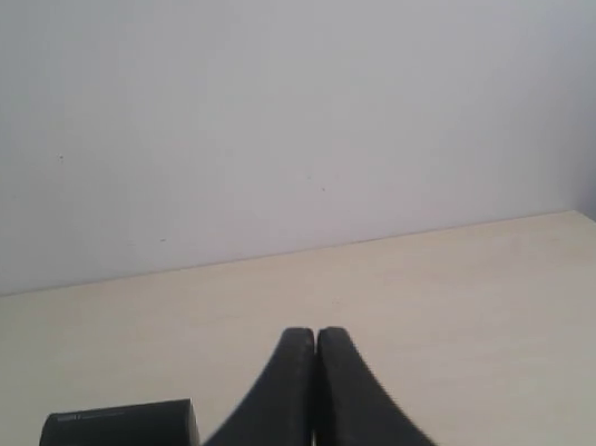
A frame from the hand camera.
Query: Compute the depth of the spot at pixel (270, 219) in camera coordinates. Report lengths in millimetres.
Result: The depth is 681 millimetres.
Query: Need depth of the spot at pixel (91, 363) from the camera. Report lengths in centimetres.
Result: Close to 53 centimetres.
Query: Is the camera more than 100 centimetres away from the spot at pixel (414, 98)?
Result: No
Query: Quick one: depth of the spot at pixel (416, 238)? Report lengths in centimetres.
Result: Roughly 70 centimetres from the viewpoint.
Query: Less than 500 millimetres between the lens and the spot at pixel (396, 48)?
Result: No
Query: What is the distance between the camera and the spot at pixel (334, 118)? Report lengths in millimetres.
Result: The camera is 632 millimetres from the spot at pixel (334, 118).
